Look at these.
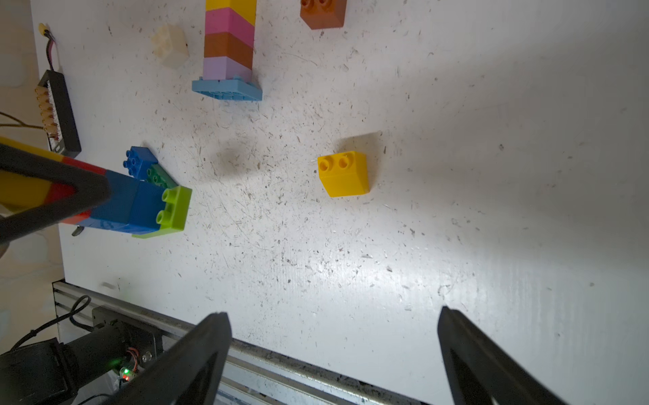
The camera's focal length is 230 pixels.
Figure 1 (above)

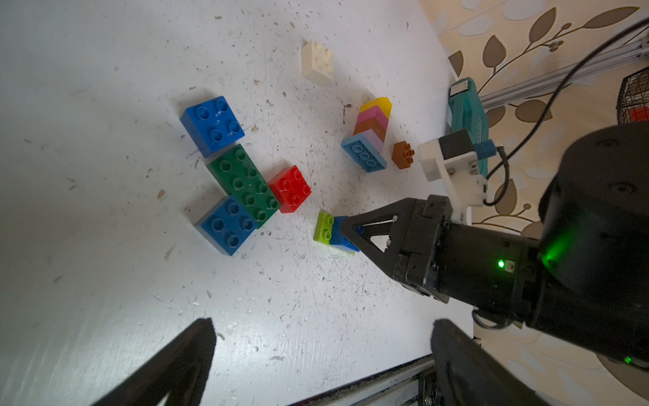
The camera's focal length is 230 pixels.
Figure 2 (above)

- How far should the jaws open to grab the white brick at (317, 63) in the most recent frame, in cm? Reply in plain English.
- That'd be about 3.5 cm.
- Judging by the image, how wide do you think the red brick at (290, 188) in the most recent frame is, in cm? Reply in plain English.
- Best guess: 3.3 cm.
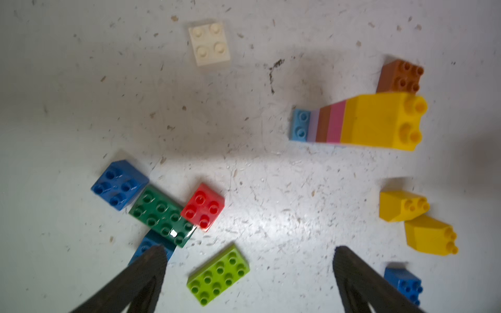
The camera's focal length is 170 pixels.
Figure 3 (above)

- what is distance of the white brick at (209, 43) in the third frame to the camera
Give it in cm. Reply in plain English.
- I'd say 15.7 cm.
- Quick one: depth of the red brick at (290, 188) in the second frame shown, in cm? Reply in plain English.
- Depth: 20.5 cm.
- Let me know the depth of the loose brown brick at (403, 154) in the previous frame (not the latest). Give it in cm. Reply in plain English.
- Maybe 37.5 cm.
